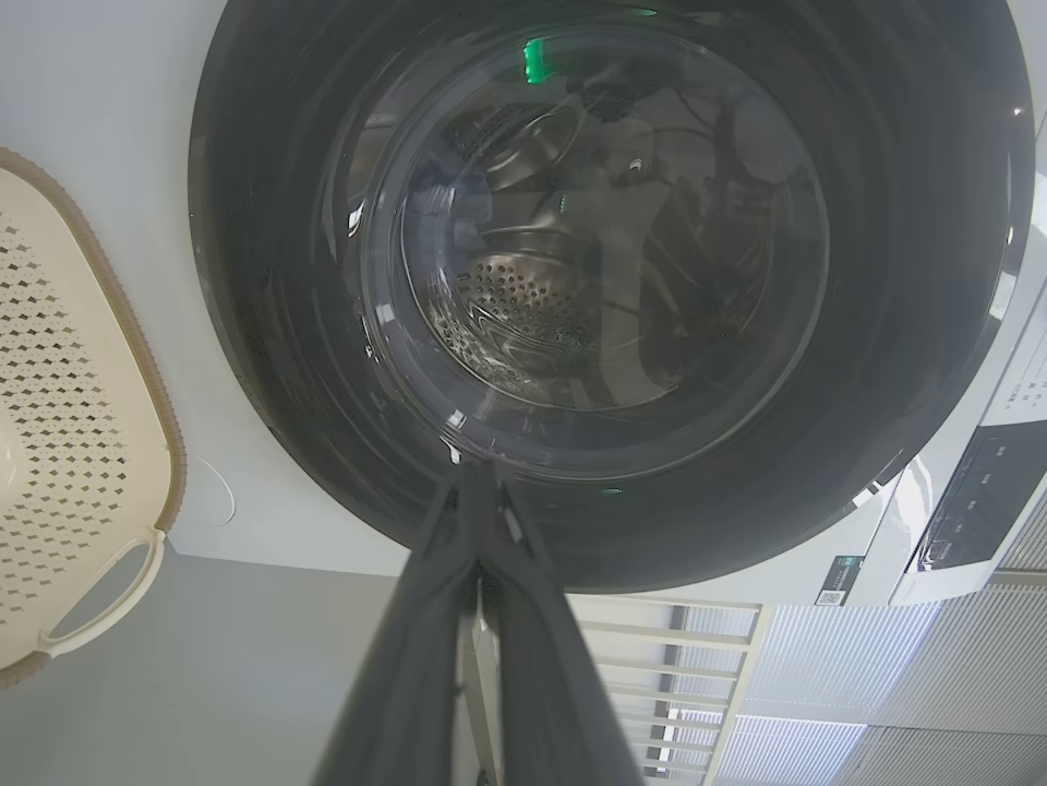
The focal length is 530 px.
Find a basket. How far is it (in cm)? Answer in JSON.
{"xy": [69, 361], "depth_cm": 38.0}
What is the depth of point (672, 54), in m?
0.262
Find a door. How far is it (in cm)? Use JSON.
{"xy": [252, 328], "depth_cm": 33.2}
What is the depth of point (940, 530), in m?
0.383
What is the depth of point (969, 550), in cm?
39.3
